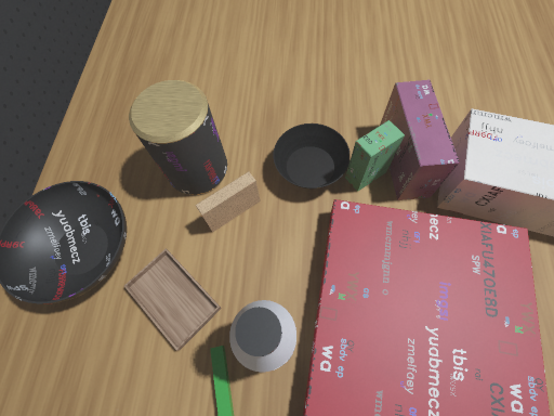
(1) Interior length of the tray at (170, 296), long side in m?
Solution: 0.084 metres
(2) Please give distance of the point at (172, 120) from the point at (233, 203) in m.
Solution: 0.100 metres
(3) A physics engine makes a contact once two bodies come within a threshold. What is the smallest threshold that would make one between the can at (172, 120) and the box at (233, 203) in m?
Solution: 0.031 metres
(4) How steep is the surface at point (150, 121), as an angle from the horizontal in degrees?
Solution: 0°
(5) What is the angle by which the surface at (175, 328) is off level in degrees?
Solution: 0°
